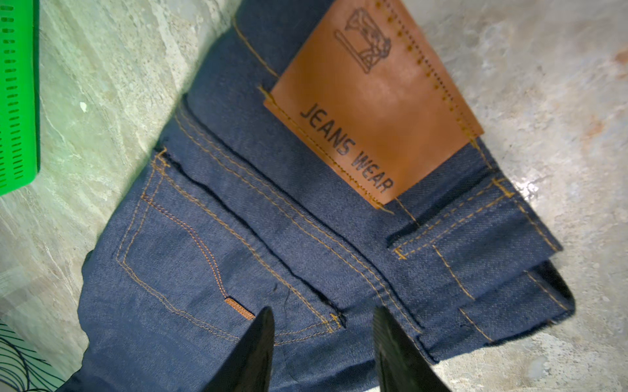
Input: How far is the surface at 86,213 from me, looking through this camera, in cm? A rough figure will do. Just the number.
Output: 24
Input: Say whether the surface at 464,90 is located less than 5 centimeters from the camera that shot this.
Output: no
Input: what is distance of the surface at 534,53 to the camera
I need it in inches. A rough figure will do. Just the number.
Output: 3
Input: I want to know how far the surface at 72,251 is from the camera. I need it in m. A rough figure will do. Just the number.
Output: 0.29
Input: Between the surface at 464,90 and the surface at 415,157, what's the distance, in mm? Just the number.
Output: 39
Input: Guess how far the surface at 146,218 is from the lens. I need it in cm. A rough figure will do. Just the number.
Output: 16
